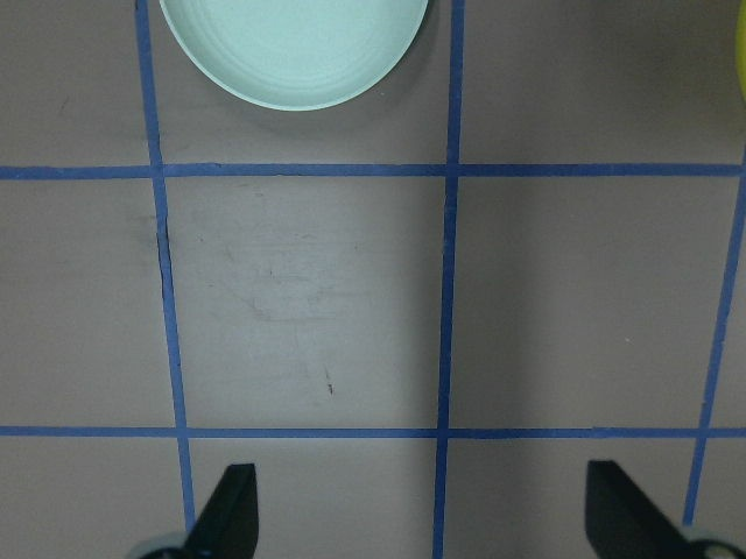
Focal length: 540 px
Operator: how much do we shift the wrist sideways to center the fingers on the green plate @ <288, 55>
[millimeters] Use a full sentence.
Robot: The lateral shift required before the jaws line up with the green plate @ <288, 55> is 80 millimeters to the left.
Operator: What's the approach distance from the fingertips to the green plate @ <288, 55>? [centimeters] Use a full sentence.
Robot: Projected onto the approach axis, the distance from the fingertips to the green plate @ <288, 55> comes to 28 centimeters.
